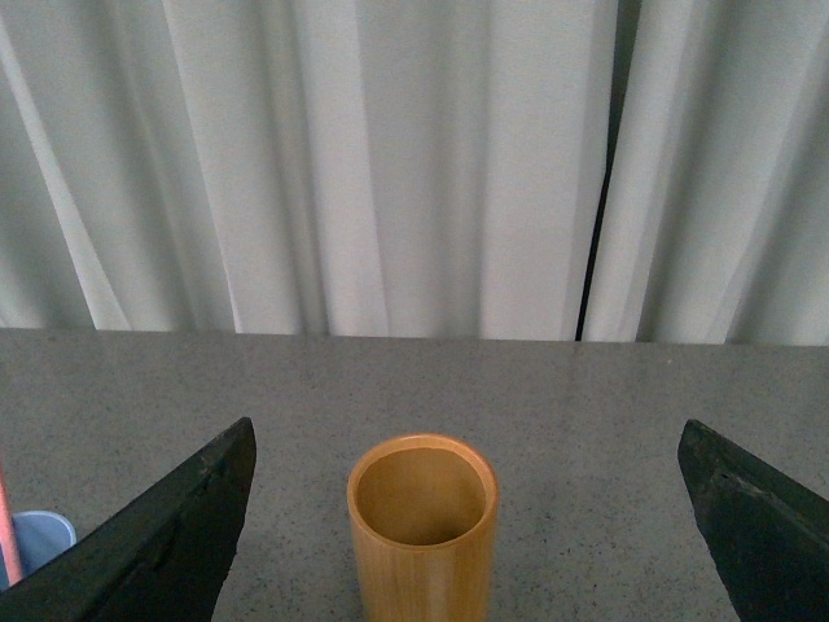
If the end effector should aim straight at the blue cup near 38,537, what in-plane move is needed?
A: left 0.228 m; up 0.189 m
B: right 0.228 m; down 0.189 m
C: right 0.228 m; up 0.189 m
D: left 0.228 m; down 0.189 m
D
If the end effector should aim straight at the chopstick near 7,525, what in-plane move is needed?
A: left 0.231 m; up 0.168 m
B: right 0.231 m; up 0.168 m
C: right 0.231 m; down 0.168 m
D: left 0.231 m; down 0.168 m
D
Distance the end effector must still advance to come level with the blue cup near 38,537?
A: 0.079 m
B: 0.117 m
B
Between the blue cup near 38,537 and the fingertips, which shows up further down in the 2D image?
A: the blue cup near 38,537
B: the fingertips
A
